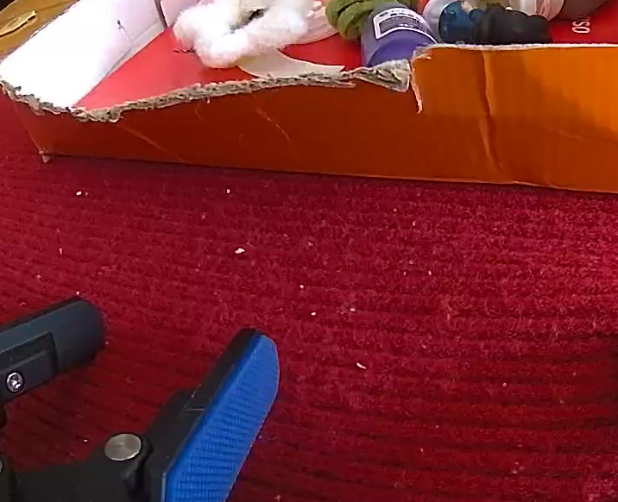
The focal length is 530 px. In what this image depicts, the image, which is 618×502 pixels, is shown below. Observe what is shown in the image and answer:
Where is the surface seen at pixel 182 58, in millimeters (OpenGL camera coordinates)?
(-68, 94, -255)

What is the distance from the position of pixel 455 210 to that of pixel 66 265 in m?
0.138

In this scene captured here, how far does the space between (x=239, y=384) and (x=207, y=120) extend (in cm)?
7.8

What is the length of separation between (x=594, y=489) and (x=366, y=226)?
0.310 feet

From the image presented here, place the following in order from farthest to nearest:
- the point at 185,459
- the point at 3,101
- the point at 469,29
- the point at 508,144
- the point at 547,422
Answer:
the point at 3,101, the point at 469,29, the point at 508,144, the point at 547,422, the point at 185,459

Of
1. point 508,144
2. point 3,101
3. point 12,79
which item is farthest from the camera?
point 3,101

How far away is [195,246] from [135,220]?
3.4cm

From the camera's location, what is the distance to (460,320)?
125mm

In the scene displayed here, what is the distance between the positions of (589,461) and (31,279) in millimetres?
189

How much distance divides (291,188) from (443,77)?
7.6cm

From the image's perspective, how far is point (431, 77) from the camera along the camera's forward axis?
0.357ft

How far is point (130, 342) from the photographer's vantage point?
0.152m

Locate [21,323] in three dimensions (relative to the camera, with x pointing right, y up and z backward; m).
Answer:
(-0.080, -0.021, -0.130)

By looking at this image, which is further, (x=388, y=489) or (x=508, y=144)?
(x=508, y=144)

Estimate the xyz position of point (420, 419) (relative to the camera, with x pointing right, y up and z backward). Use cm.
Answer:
(2.3, -3.8, -11.3)

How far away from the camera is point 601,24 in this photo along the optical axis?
186 mm

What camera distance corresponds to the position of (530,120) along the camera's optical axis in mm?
114

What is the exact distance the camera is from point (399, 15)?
169 mm

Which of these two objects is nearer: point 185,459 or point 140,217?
point 185,459

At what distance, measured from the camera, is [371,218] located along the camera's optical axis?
6.13 inches

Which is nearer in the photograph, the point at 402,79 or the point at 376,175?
the point at 402,79

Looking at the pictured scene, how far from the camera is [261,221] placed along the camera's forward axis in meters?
0.168

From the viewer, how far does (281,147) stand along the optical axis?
159mm
